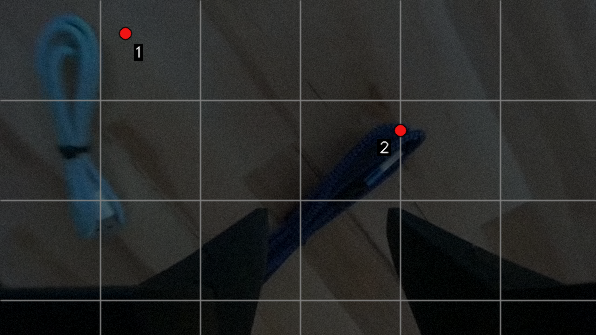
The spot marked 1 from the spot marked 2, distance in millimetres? ~143 mm
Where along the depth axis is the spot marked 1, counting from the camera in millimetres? ~146 mm
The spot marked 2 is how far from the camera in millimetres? ~149 mm
